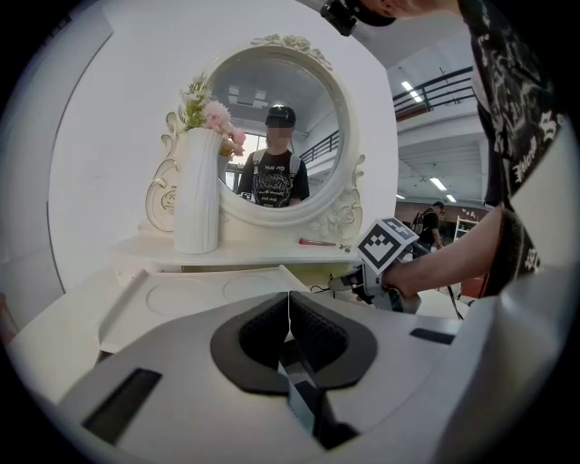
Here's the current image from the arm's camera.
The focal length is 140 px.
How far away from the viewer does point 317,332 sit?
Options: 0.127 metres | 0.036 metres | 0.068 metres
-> 0.068 metres
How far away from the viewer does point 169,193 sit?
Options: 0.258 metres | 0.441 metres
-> 0.258 metres
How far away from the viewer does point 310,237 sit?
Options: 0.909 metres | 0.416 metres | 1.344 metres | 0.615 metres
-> 0.416 metres
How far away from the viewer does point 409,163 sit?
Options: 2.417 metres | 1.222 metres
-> 2.417 metres
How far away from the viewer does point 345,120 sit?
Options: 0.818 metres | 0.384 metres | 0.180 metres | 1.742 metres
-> 0.384 metres
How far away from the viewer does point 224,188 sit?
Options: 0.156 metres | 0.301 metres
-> 0.301 metres
